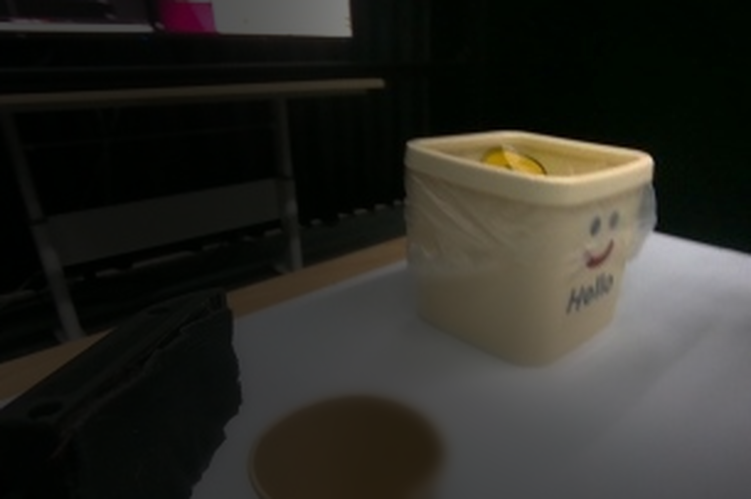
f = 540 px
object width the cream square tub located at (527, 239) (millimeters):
195
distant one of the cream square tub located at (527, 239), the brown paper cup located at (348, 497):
cream square tub
